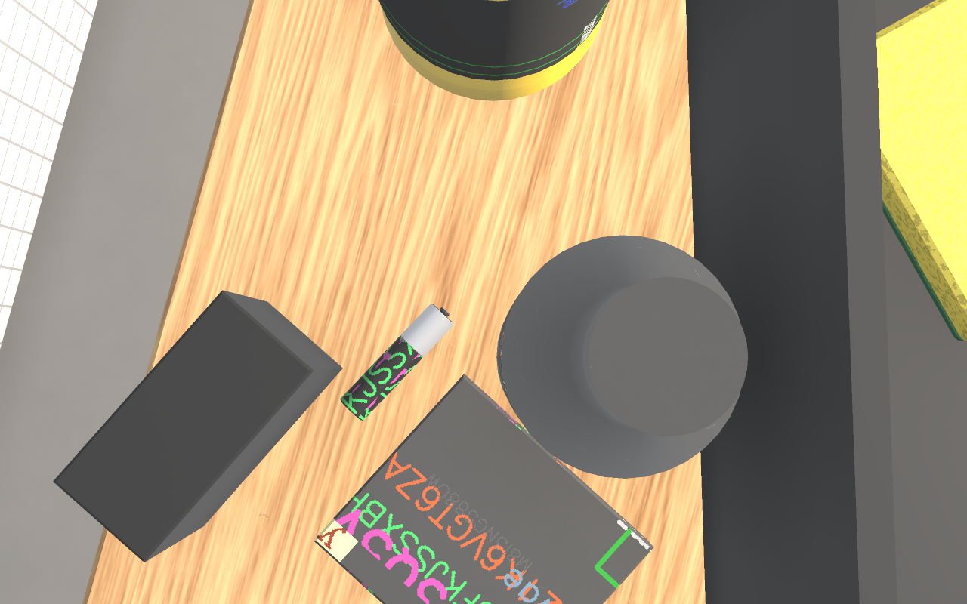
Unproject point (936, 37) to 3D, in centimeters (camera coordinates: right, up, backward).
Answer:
(14.3, 8.3, -50.3)

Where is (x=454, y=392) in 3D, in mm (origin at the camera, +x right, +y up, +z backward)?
(-9, -29, -505)

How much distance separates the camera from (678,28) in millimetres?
535

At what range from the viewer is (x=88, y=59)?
1.37 m

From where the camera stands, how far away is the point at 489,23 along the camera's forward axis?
0.41 metres

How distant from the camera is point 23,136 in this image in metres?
1.27

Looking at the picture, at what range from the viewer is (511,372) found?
0.39 metres

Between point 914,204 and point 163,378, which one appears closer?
point 163,378

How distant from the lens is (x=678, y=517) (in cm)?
52.9

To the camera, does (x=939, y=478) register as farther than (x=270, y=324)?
Yes

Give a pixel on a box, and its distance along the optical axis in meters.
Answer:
(198, 424), 0.435 meters

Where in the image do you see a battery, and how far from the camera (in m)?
(396, 362), 0.520 m

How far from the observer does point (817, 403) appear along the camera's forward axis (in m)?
0.34

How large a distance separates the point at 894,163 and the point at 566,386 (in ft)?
0.63

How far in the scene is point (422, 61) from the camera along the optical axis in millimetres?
503

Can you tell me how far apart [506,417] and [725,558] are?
8.1 centimetres

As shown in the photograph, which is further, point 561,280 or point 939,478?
point 939,478

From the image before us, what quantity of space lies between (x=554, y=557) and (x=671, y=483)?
0.05 metres

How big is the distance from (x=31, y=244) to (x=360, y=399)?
917 millimetres
